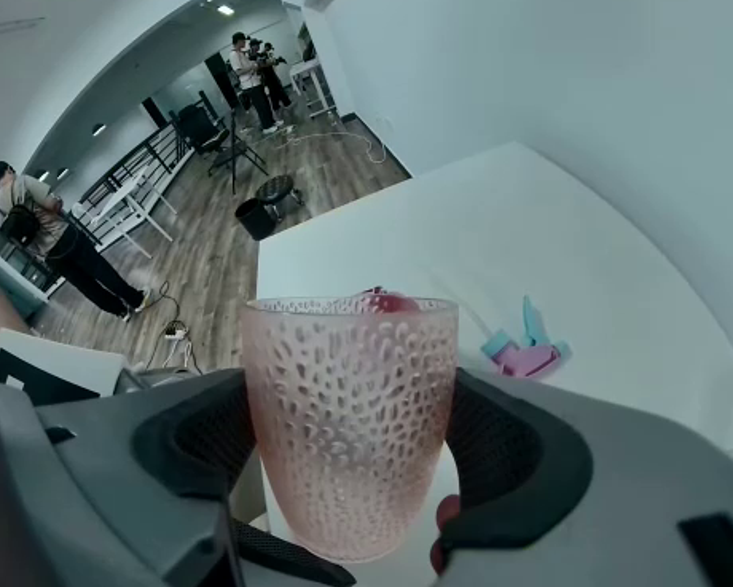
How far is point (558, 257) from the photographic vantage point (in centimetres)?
28.1

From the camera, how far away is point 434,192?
0.404m

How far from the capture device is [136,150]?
108.85 inches

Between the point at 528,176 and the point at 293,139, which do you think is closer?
the point at 528,176

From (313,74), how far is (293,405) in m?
4.210

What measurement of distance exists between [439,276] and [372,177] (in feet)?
5.847

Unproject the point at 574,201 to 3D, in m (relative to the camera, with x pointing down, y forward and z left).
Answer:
(-0.136, 0.311, -0.345)

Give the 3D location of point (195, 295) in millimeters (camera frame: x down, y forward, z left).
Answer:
(56, 1633, 1318)

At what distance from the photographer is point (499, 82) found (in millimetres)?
417

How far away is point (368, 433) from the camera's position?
69 millimetres

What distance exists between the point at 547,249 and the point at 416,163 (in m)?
1.315

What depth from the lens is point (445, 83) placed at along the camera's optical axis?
2.071ft

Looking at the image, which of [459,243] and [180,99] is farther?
[180,99]

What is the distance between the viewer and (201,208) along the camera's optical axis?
2.447m

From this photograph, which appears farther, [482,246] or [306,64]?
[306,64]

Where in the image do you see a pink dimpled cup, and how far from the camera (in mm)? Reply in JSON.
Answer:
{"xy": [349, 437], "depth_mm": 69}

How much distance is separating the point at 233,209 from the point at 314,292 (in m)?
2.389

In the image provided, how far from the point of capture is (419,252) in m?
0.347
